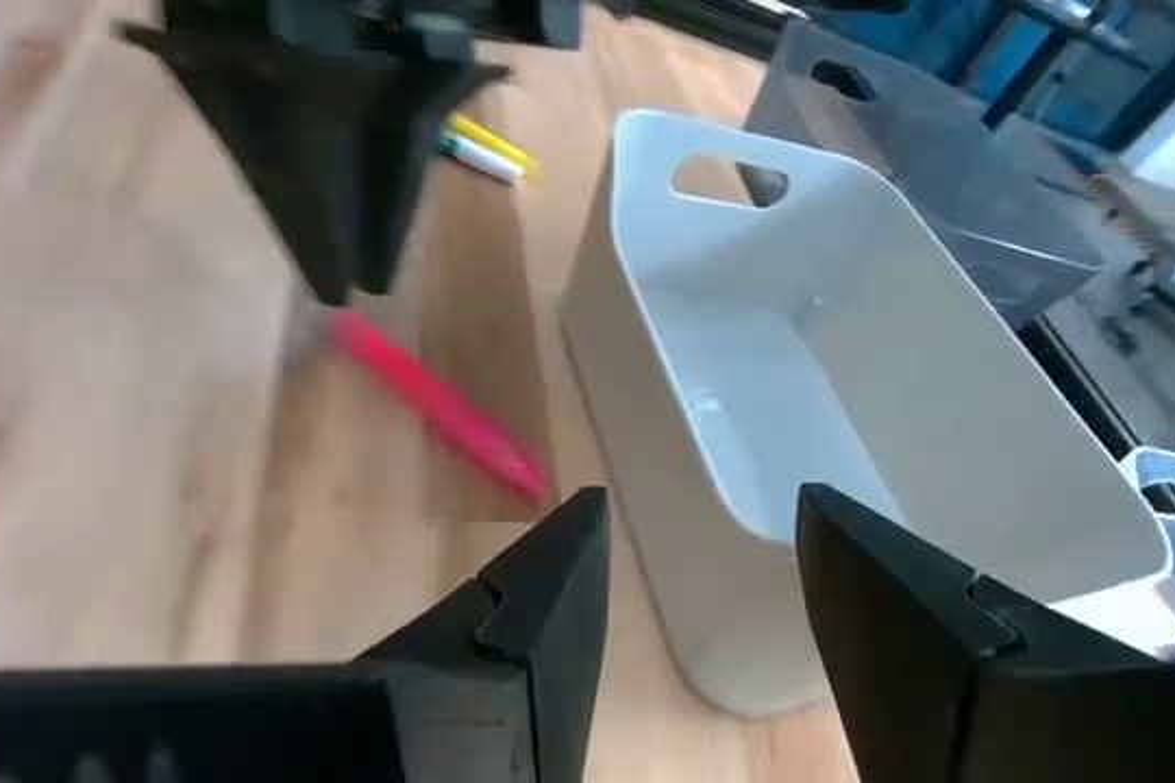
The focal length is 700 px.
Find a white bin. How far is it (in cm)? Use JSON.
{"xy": [797, 355], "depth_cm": 32.9}
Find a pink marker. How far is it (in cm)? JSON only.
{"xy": [440, 403], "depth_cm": 22.6}
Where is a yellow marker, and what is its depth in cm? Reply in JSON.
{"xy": [479, 138], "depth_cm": 32.8}
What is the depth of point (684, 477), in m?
0.195
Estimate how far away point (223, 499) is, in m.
0.185
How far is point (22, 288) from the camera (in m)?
0.200
